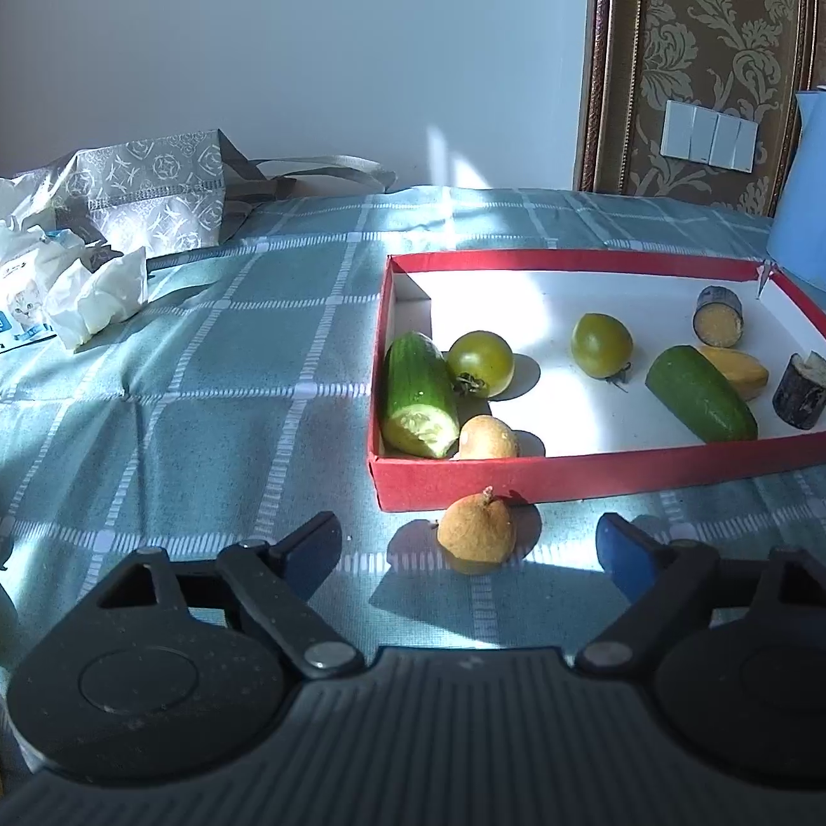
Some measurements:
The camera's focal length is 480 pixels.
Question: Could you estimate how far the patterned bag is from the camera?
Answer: Around 36.7 centimetres.

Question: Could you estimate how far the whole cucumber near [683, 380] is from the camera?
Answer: Around 22.1 centimetres.

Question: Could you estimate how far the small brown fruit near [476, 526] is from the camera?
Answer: Around 16.4 centimetres.

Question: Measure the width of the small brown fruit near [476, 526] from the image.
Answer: Around 2.7 centimetres.

